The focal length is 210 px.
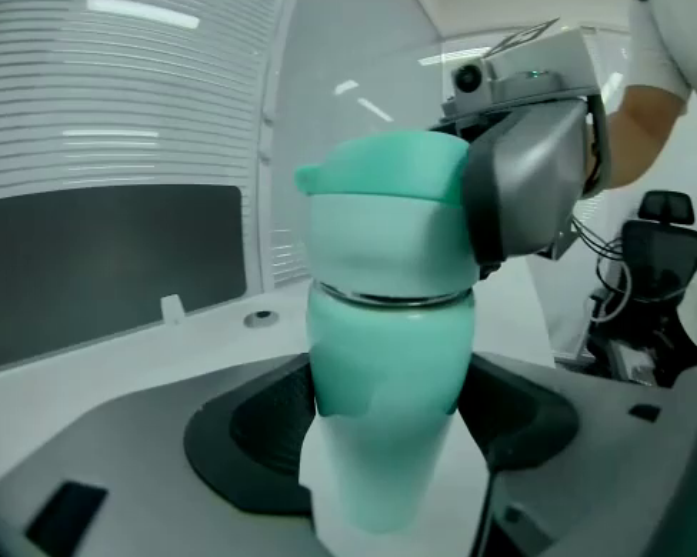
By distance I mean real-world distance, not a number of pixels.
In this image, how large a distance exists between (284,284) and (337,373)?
57.1 cm

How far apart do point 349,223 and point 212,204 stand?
0.453 metres

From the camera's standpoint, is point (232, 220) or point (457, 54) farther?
point (457, 54)

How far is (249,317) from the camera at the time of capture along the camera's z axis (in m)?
0.423

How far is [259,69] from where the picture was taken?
0.378 metres

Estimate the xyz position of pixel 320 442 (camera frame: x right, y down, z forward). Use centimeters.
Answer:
(-3.2, 16.0, 19.1)

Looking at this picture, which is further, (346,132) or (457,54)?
(457,54)

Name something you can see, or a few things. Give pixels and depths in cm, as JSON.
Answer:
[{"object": "green bottle", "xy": [389, 360], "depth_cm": 5.7}]

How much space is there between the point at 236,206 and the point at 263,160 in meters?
0.134

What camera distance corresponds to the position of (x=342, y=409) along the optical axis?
0.073 metres

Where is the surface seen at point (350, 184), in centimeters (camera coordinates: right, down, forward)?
(0.0, -2.3, 4.9)

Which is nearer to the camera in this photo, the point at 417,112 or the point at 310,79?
the point at 310,79

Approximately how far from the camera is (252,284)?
1.717 feet

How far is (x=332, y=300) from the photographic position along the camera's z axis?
62mm

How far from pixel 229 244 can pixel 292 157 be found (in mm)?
280

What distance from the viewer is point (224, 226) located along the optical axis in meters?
0.422

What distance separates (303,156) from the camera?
547 millimetres

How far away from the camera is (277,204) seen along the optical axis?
21.08 inches
